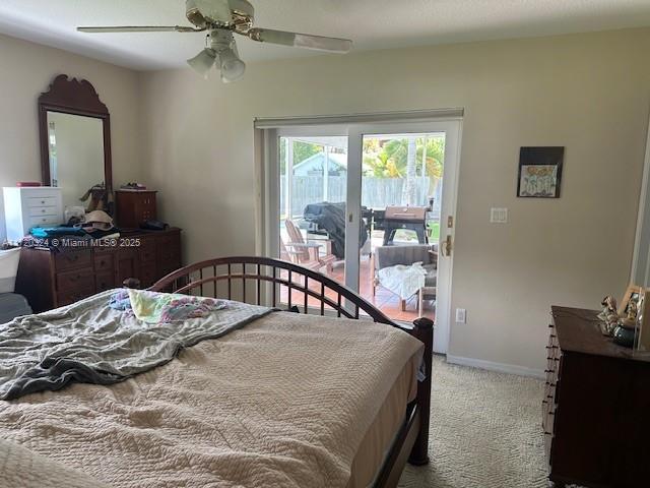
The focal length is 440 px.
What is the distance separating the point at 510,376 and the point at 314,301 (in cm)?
179

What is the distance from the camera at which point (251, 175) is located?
3986mm

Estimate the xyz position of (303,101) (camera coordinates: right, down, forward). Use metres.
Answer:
(-0.19, -1.21, 3.70)

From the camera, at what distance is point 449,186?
347 cm

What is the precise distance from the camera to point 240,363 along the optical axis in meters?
1.64

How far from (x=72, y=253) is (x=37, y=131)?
1.08 m

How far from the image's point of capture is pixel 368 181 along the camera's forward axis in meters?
3.73

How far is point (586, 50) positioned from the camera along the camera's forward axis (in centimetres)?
291

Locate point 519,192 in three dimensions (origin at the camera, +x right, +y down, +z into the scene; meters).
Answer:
(1.41, -0.37, 3.14)

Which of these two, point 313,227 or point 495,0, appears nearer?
point 495,0

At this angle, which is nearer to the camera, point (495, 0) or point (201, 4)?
point (201, 4)

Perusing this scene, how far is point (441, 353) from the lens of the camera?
144 inches

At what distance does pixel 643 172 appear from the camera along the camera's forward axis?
2.84 m

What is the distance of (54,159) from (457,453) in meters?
3.69

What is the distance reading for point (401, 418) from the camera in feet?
5.97

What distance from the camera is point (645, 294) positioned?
1.79 meters

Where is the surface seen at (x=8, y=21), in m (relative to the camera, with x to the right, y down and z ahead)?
(-2.12, -1.48, 2.91)

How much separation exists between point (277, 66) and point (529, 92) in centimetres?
202

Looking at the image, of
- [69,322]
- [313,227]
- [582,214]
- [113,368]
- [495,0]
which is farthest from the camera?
[313,227]

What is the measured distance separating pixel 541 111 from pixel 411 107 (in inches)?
35.9

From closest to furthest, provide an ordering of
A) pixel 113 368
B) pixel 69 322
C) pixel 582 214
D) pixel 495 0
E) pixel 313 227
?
pixel 113 368 → pixel 69 322 → pixel 495 0 → pixel 582 214 → pixel 313 227

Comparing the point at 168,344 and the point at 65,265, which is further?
the point at 65,265

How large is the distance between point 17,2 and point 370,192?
2684 millimetres
